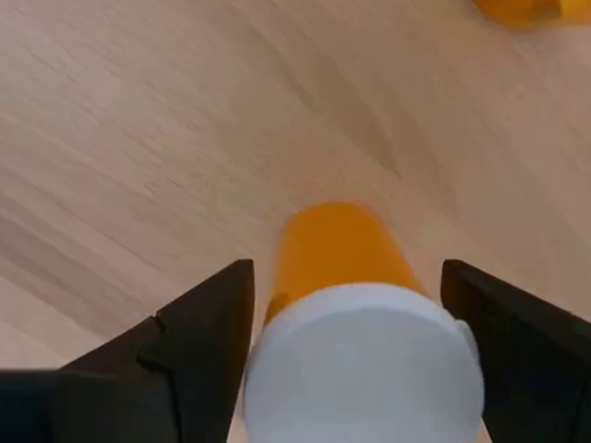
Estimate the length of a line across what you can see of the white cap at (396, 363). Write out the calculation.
Physical span ≈ 3.9 cm
Edges: (249, 363), (477, 363)
Apparent span = 477 - 249 = 228 px
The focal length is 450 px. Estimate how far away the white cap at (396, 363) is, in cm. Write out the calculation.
Distance = focal length × physical span / apparent span = 450 × 3.9 / 228 = 7.7 cm
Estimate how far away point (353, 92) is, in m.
0.13
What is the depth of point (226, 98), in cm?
13.2
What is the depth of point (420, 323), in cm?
7.4
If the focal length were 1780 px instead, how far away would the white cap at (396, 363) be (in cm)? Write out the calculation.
Distance = focal length × physical span / apparent span = 1780 × 3.9 / 228 = 30.4 cm
